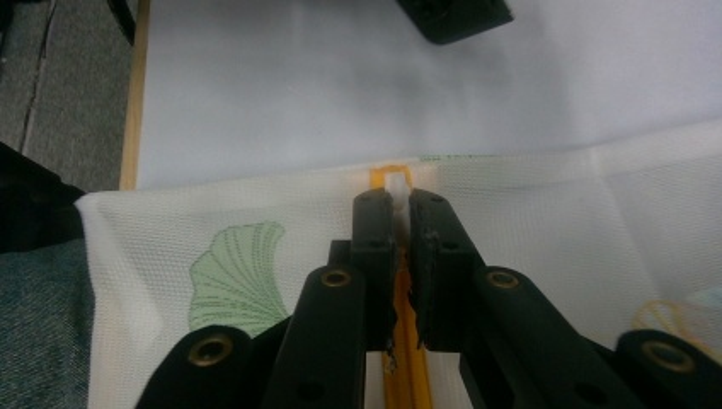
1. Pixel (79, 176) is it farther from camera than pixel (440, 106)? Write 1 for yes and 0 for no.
1
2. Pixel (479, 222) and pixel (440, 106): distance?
2 in.
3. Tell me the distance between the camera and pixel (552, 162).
5 in.
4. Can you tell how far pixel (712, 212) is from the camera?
5 in.
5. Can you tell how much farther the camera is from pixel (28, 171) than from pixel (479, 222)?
8 in.
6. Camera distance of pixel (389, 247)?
3 in.
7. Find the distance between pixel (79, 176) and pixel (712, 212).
43 in.
